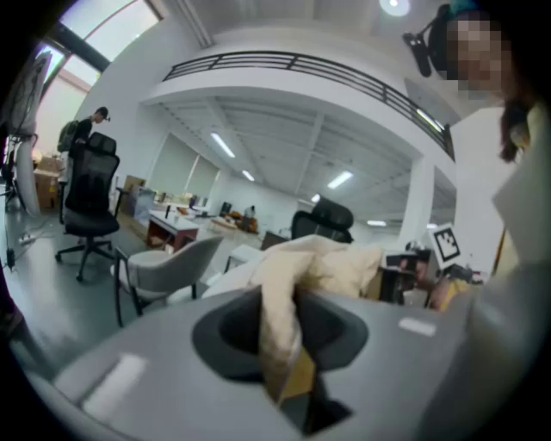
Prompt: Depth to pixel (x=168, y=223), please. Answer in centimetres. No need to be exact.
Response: 128 cm.

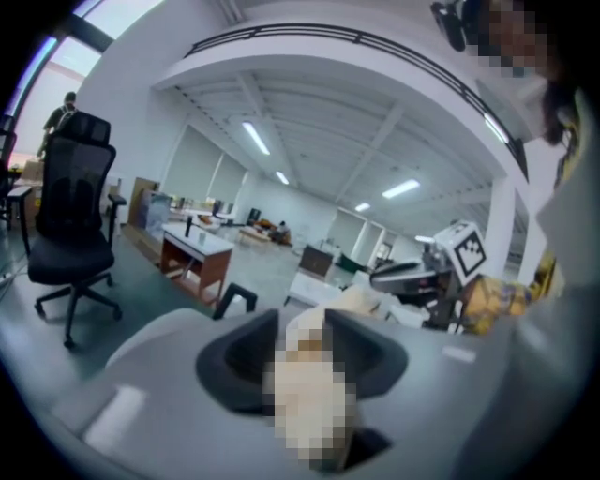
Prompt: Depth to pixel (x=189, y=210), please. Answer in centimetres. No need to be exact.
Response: 347 cm.

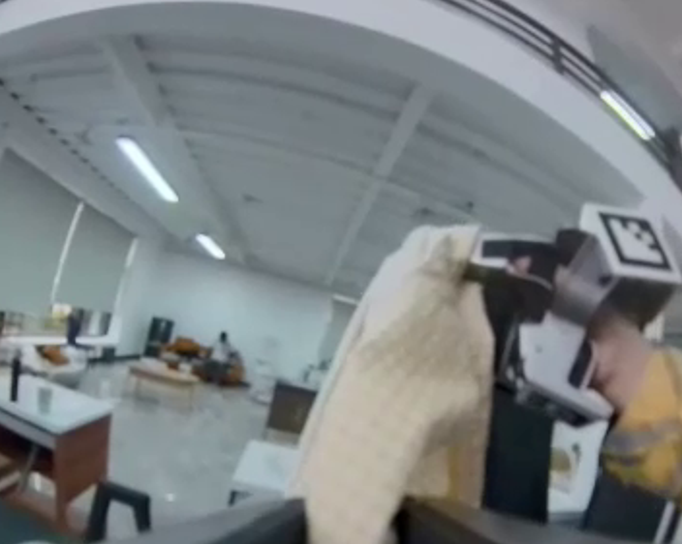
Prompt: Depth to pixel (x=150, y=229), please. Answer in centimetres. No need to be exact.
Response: 551 cm.

